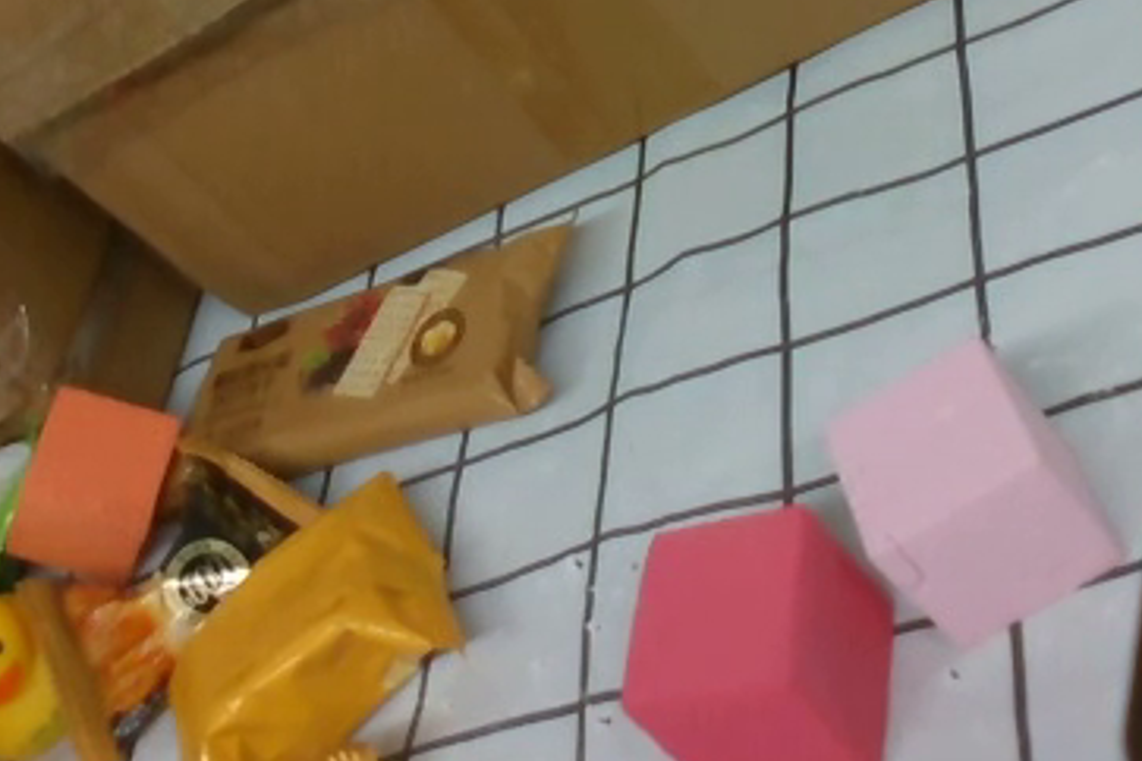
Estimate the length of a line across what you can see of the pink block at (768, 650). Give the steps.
Real span: about 5.0 cm
Edges: (630, 650), (888, 650)
Span in the image = 888 - 630 = 258 px
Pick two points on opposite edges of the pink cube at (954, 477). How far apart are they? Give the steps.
Real span: about 4.8 cm
Edges: (900, 384), (1033, 612)
Span in the image = sqrt((1033 - 900)^2 + (612 - 384)^2) = 264 px
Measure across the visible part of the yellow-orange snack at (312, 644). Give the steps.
Real span: about 7.2 cm
Edges: (183, 758), (428, 543)
Span in the image = sqrt((428 - 183)^2 + (758 - 543)^2) = 326 px
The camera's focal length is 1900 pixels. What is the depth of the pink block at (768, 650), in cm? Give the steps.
Distance = focal length * real span / span in the image = 1900 * 5.0 / 258 = 36.8 cm
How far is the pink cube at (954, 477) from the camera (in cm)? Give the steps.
Distance = focal length * real span / span in the image = 1900 * 4.8 / 264 = 34.5 cm
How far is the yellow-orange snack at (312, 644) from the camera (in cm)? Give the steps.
Distance = focal length * real span / span in the image = 1900 * 7.2 / 326 = 42.0 cm
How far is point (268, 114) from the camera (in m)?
0.526
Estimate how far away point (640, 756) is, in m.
0.389
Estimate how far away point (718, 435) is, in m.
0.437
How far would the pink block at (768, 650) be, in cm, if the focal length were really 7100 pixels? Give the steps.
Distance = focal length * real span / span in the image = 7100 * 5.0 / 258 = 137.6 cm
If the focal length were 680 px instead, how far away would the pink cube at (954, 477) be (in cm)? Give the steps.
Distance = focal length * real span / span in the image = 680 * 4.8 / 264 = 12.4 cm
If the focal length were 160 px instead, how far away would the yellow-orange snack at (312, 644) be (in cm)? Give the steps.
Distance = focal length * real span / span in the image = 160 * 7.2 / 326 = 3.5 cm
